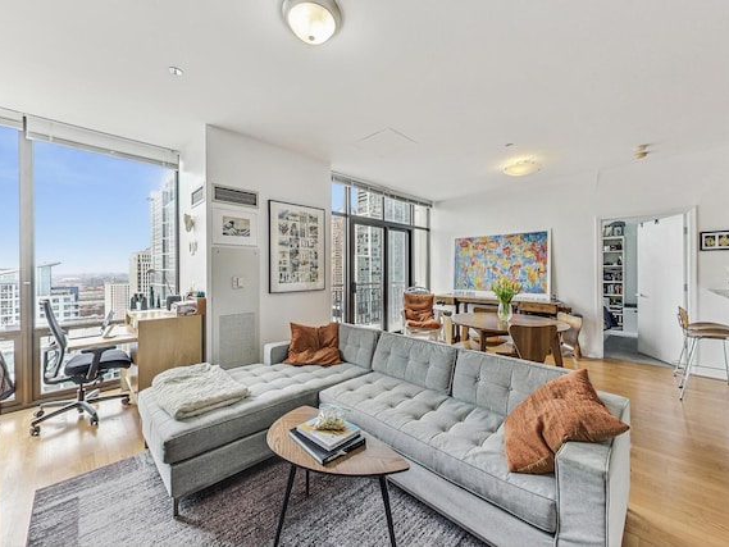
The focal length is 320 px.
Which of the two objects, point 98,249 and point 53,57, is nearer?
point 53,57

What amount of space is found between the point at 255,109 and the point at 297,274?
1725 mm

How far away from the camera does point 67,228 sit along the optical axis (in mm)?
3151

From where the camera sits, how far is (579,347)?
465cm

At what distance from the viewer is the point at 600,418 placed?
1331 mm

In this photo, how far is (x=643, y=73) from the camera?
218 centimetres

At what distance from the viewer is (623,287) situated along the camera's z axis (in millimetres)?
6391

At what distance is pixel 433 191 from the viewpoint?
18.1 ft

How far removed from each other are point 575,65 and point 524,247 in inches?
134

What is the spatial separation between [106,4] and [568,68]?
107 inches

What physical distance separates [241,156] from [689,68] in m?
3.57

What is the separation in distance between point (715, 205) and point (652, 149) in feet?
3.38

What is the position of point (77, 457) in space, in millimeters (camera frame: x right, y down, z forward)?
(-1962, 1260, 2177)

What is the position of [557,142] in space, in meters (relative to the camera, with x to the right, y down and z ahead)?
(2.06, -1.39, 3.40)

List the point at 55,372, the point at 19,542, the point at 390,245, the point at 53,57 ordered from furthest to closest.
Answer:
the point at 390,245 > the point at 55,372 > the point at 53,57 > the point at 19,542

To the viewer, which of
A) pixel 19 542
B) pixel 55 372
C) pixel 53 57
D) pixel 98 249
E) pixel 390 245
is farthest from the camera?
pixel 390 245

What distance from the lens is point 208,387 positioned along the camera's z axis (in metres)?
2.15

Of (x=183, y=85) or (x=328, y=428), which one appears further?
(x=183, y=85)

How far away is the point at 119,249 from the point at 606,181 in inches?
242

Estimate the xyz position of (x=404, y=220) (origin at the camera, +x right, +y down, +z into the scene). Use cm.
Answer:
(74, -98, 594)

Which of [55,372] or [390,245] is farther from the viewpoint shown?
[390,245]

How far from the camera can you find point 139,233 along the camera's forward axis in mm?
3584

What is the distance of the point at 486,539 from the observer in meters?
1.43
